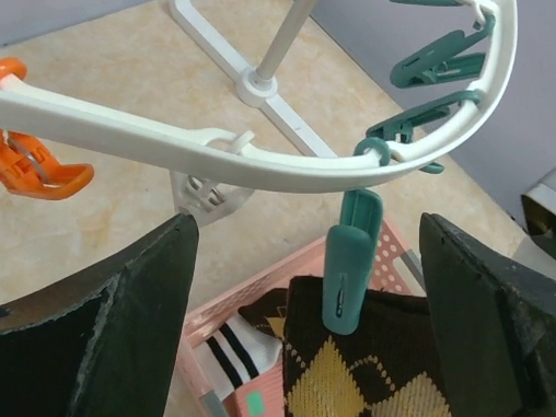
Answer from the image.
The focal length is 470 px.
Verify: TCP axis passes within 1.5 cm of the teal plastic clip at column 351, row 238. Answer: no
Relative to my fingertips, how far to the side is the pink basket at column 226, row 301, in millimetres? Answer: left: 78 mm
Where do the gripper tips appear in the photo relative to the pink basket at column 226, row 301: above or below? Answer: above
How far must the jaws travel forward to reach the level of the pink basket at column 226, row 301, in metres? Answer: 0.111 m
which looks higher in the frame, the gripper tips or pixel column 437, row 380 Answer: the gripper tips
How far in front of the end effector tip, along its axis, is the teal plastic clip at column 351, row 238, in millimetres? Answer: 8 mm
